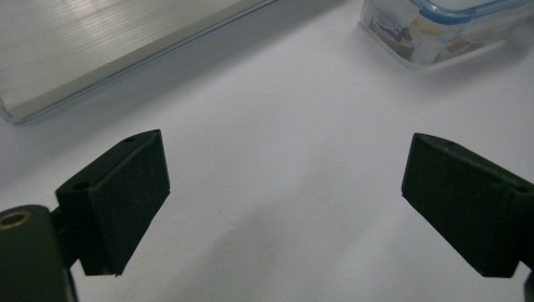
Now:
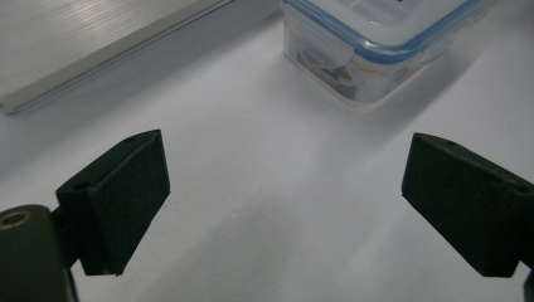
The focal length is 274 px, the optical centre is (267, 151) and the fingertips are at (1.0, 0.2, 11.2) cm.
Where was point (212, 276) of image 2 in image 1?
[208, 286]
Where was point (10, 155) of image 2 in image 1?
[16, 163]
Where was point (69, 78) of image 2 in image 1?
[76, 91]
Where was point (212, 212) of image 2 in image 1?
[210, 223]
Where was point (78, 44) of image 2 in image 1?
[86, 59]
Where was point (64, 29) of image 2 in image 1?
[73, 43]
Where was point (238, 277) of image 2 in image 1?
[233, 288]
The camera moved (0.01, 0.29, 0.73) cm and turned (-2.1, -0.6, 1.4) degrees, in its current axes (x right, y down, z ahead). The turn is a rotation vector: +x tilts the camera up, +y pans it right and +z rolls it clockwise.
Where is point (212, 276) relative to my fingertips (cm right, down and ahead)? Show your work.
Same point in image 1: (208, 286)
Lens distortion: small
Corrected for the turn = (208, 286) rotated by (2.1, 0.6, -1.4) degrees = (215, 275)
Disparity in x = 215 - 212 = 3 px, too small to triangulate
Estimated depth ≈ 12.6 cm
Right of the camera = (x - centre x) × depth / focal length = (212 - 267) × 12.6 / 274 = -2.5 cm
Down from the camera = (y - centre y) × depth / focal length = (276 - 151) × 12.6 / 274 = 5.7 cm
From the fingertips = (right, down, depth) - fingertips = (-2.5, 5.7, 12.6) - (1.0, 0.2, 11.2) = (-3.5, 5.5, 1.4) cm
Would the fingertips close on that exact spot? no
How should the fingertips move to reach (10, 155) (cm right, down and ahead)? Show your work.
Same point in image 1: (16, 163)
Lens distortion: small
Corrected for the turn = (16, 163) rotated by (2.1, 0.6, -1.4) degrees = (22, 159)
Disparity in x = 22 - 10 = 12 px
Pixels from centre = 22 - 267 = -245 px
Depth = (focal length × move right - pixels from centre × move ahead) / disparity = (274 × 0.01 - (-245) × 0.73) / 12 = (2.74 - (-178.85)) / 12 = 181.59 / 12 = 15.1 cm
Right of the camera = (x - centre x) × depth / focal length = (10 - 267) × 15.1 / 274 = -14.2 cm
Down from the camera = (y - centre y) × depth / focal length = (155 - 151) × 15.1 / 274 = 0.2 cm
From the fingertips = (right, down, depth) - fingertips = (-14.2, 0.2, 15.1) - (1.0, 0.2, 11.2) = (-15.2, 0.0, 3.9) cm
Would the fingertips close on that exact spot? no
